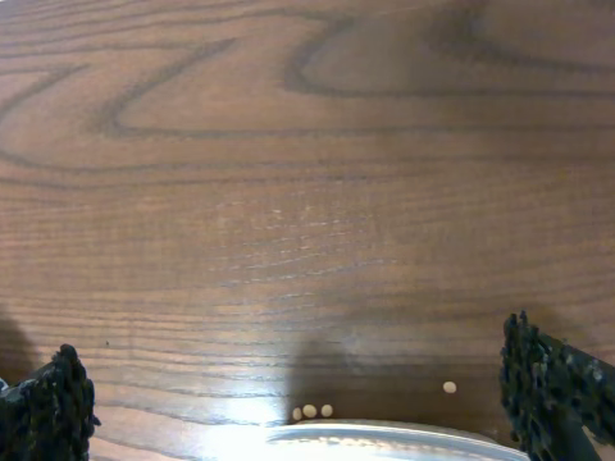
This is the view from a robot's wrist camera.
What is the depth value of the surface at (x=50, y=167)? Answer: Around 28.8 cm.
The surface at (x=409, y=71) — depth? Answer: Looks like 24.5 cm.
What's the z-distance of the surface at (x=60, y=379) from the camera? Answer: Close to 8.1 cm.
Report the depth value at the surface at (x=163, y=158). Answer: The depth is 27.2 cm.
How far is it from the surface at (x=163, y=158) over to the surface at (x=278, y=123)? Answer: roughly 8.1 cm
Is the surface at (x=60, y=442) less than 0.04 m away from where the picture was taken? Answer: No
